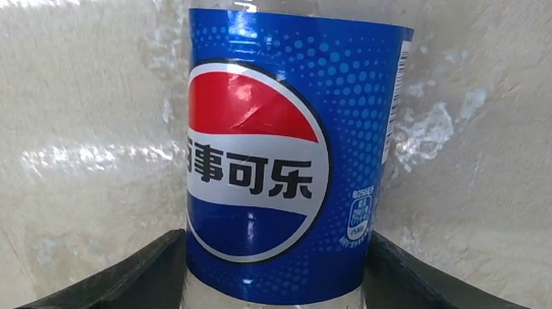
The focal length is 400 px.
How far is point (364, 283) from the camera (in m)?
0.14
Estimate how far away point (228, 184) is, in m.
0.11
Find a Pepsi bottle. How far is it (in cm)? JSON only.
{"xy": [293, 86], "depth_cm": 9.7}
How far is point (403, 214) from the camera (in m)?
0.17
